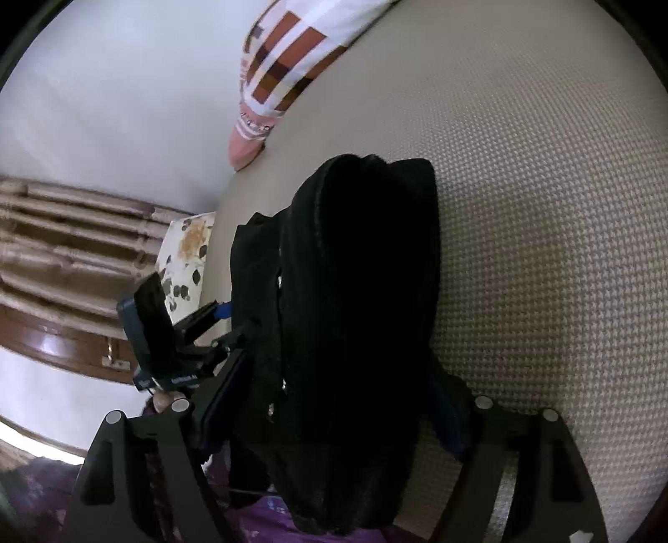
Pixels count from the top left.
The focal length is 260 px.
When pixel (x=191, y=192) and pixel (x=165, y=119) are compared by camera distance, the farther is pixel (x=191, y=192).
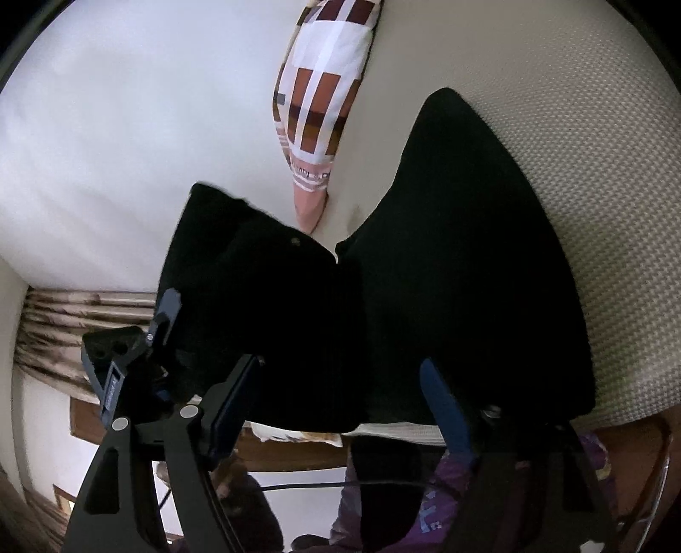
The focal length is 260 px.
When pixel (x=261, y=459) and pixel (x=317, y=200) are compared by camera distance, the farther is pixel (x=261, y=459).
